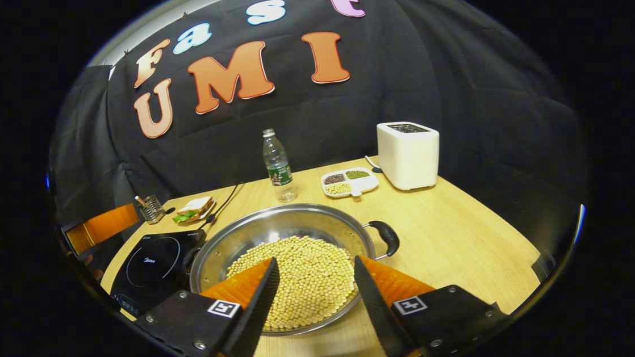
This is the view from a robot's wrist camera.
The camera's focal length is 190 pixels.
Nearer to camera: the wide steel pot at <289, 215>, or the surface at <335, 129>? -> the wide steel pot at <289, 215>
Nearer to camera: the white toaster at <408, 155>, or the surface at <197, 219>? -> the white toaster at <408, 155>
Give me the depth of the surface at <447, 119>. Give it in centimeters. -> 69.0 centimeters
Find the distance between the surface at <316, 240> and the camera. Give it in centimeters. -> 29.5 centimeters
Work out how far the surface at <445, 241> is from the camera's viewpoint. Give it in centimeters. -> 23.3 centimeters
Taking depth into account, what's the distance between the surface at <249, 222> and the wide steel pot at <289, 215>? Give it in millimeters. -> 76 millimeters
